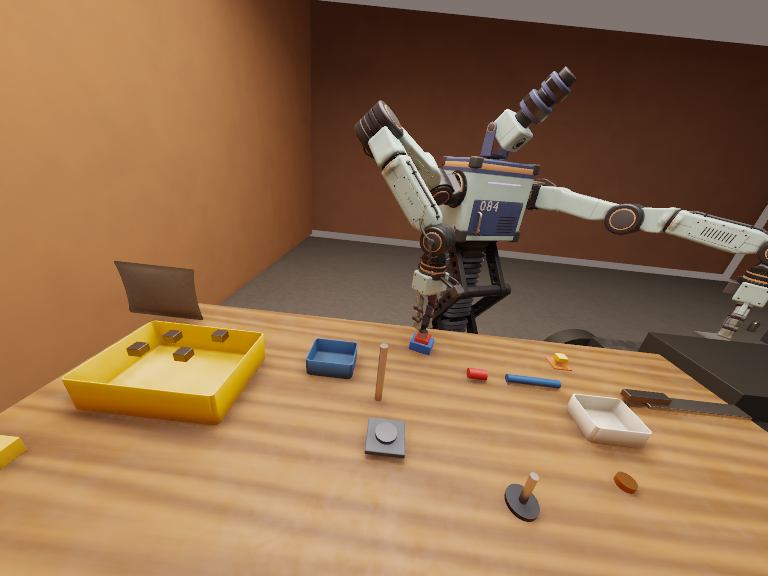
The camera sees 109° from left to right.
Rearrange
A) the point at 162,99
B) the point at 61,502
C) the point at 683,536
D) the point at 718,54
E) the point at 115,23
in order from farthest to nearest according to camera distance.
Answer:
the point at 718,54
the point at 162,99
the point at 115,23
the point at 683,536
the point at 61,502

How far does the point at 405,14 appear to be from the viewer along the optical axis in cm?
416.6

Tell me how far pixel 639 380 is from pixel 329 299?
2.47 m

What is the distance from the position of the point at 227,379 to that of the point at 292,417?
0.466 feet

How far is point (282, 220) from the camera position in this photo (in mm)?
3809

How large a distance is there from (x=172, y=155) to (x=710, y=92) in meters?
7.39

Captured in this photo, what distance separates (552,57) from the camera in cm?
428.1

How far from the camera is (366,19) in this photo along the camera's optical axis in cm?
421.3

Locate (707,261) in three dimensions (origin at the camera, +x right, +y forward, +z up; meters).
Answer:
(6.376, 5.417, 0.522)

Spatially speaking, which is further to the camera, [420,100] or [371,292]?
[420,100]

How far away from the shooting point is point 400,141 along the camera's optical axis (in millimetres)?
716

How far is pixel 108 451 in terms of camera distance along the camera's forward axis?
1.461 feet

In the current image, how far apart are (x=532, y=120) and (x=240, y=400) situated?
1107 millimetres

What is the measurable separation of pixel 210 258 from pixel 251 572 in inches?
98.55

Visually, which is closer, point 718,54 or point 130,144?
point 130,144

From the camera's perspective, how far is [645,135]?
15.187 feet

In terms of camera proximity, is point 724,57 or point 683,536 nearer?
point 683,536

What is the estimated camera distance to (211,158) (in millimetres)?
2241

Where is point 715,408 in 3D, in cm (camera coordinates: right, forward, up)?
(79.8, 66.1, -29.0)

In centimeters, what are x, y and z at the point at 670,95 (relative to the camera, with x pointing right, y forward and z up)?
(458.1, 439.5, 307.8)

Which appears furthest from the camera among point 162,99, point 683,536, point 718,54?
point 718,54

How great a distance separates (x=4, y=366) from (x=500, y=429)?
74.56 inches

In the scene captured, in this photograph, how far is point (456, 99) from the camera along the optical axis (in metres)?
4.56
